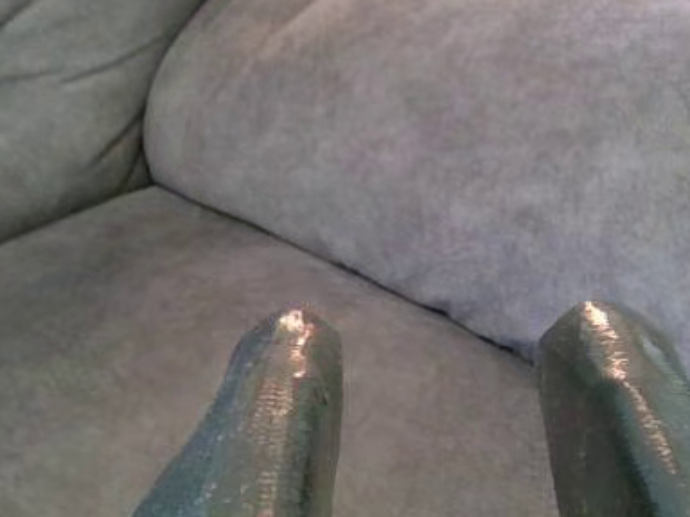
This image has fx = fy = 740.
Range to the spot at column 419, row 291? Depth: 0.420 m.
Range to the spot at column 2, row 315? Depth: 0.477 m.
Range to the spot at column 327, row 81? Depth: 0.495 m.
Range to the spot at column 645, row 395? Depth: 0.072 m.
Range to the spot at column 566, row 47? Depth: 0.404 m.
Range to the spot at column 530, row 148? Depth: 0.374 m.
